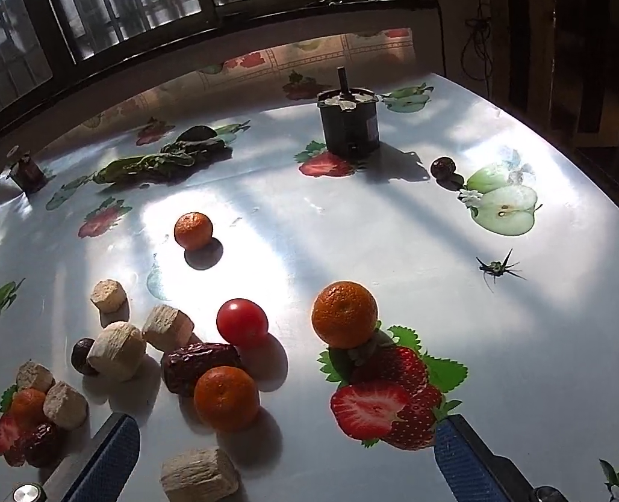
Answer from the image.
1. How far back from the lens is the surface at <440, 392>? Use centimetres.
17.0cm
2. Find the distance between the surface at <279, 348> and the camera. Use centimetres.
20.9cm
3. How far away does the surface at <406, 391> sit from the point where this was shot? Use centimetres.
17.4cm
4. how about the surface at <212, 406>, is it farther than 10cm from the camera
yes
